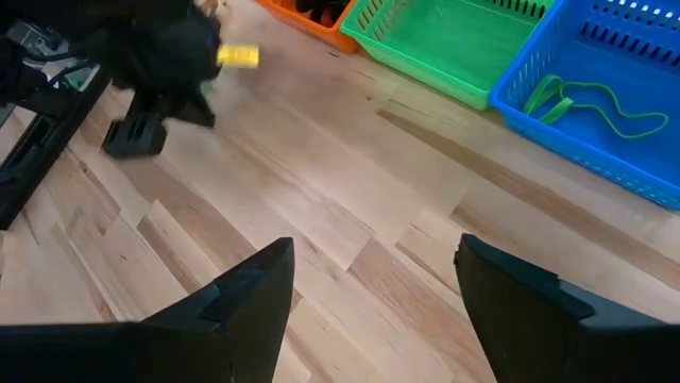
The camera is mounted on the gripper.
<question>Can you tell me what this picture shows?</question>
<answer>A wooden surface with colourful plastic baskets along the top, a blurry black robotic arm at the upper left, and dark gripper fingers in the foreground.</answer>
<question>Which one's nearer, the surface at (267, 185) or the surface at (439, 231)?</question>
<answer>The surface at (439, 231).</answer>
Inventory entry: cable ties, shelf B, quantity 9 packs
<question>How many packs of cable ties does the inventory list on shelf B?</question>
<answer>The inventory lists 9 packs of cable ties on shelf B.</answer>
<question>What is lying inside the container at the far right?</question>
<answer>A green cord or strap</answer>
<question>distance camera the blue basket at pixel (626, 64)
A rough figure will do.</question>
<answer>26 centimeters.</answer>
